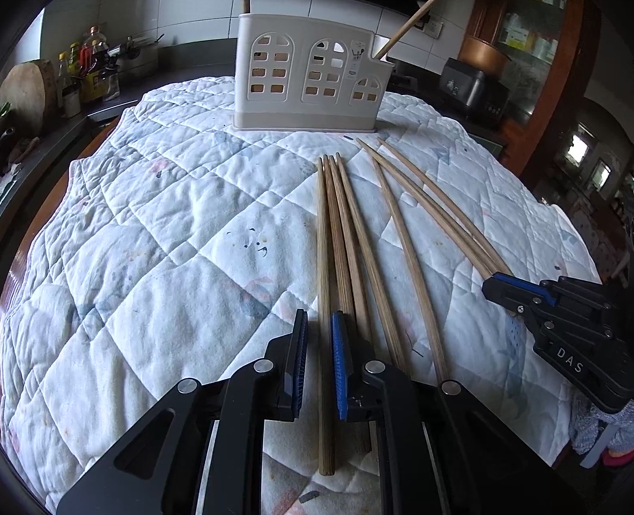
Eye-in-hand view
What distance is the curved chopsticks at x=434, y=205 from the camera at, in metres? 0.210 m from the camera.
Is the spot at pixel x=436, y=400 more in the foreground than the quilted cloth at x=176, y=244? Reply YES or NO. YES
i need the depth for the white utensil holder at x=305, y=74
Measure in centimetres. The camera is 21.8 cm from the white utensil holder at x=305, y=74.
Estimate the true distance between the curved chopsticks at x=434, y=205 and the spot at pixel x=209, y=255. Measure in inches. They're about 7.6 in apart.
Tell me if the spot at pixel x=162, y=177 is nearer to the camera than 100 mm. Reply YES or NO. NO
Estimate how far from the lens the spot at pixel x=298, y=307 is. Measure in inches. Estimated at 5.2 in.
